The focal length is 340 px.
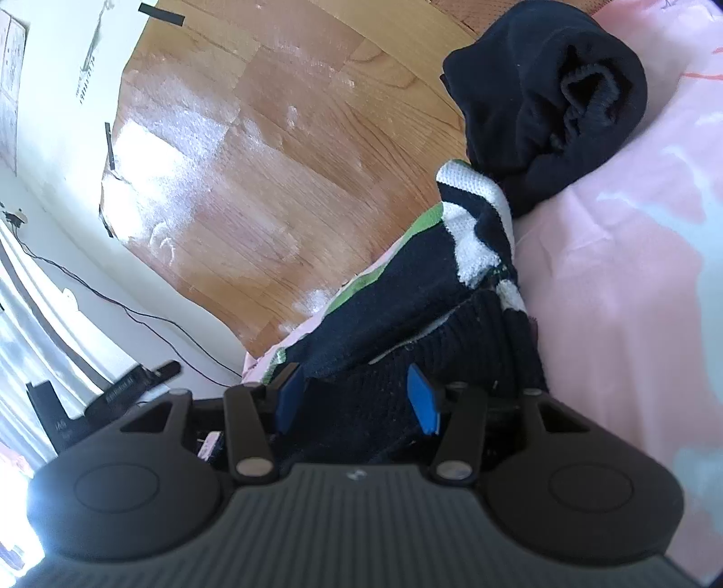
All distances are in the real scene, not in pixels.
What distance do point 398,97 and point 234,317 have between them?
1.706ft

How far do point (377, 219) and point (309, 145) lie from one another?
13.9 cm

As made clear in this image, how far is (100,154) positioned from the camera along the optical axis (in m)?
0.411

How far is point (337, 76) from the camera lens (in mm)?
329

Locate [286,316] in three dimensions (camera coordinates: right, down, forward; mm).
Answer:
(-155, 27, 635)

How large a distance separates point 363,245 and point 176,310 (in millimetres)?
484

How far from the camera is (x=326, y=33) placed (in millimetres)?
290

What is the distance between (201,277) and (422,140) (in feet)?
1.528

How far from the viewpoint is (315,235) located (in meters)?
0.497

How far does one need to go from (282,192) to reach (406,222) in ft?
0.591

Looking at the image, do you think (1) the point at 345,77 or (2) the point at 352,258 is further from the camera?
(2) the point at 352,258

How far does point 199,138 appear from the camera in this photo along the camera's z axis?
396 mm

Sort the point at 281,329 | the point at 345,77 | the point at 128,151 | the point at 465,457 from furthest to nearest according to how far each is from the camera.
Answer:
1. the point at 281,329
2. the point at 128,151
3. the point at 345,77
4. the point at 465,457

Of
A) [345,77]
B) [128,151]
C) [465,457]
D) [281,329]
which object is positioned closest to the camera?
[465,457]

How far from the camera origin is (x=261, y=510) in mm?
45

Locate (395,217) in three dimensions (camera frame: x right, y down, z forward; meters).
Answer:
(0.040, -0.117, 0.457)

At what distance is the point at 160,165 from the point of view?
429 millimetres

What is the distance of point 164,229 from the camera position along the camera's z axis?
1.707ft

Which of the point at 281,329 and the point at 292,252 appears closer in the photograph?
the point at 292,252

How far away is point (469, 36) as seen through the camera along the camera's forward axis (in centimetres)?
26.9

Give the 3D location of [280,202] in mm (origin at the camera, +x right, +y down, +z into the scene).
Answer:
(-126, -144, 464)
